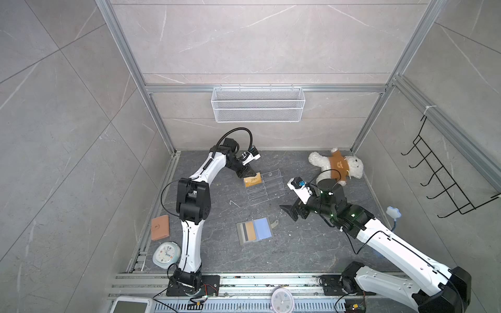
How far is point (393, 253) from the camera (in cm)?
45.6
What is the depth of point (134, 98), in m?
0.887
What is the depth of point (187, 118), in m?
1.084
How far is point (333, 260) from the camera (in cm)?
81.8
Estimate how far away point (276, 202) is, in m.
0.995
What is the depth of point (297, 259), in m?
0.817
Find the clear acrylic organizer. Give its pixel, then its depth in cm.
(272, 186), 101.9 cm
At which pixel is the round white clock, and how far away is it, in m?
(282, 300), 0.700 m
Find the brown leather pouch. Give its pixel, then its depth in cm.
(160, 224), 89.5 cm
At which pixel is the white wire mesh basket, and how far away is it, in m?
(236, 107), 0.900 m
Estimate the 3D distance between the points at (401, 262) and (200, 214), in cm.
53.9
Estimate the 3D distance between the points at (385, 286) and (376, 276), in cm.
4.2
